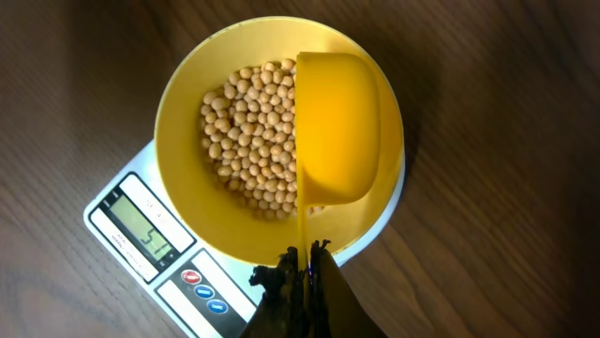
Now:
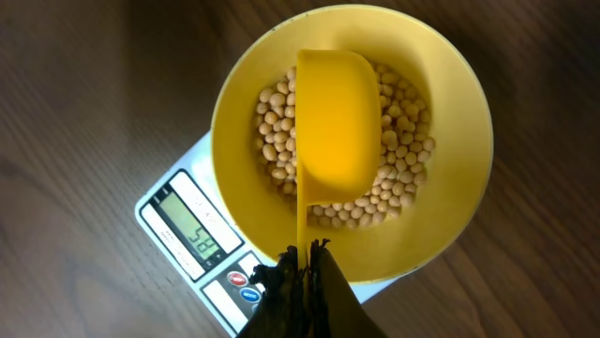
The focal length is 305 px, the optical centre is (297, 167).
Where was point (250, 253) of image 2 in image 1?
[203, 250]
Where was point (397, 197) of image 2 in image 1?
hidden
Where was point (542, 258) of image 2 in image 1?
[465, 239]
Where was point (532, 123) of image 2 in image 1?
[451, 121]
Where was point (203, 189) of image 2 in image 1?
[154, 190]
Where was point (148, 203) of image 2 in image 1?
[98, 207]
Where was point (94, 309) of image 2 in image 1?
[40, 322]
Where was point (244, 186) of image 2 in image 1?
[190, 184]
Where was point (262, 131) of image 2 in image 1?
[207, 132]
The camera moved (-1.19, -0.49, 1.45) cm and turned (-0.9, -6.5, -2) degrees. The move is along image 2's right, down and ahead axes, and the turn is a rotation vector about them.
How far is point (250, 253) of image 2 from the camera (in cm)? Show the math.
In image 1: (203, 250)
Lens distortion: small
With the camera's turn undone = (203, 250) rotated by (0.9, 6.5, 2) degrees = (237, 240)
Parallax in x = 237 - 250 = -13 px
Pixels from centre = 237 - 297 = -60 px
Depth = (focal length * move right - pixels from centre * move ahead) / parallax = (305 * (-1.19) - (-60) * 1.45) / (-13) = (-362.95 - (-87)) / (-13) = -275.95 / (-13) = 21.2 cm
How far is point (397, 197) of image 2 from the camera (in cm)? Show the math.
In image 1: hidden, so can't triangulate
Depth ~ 16.5 cm
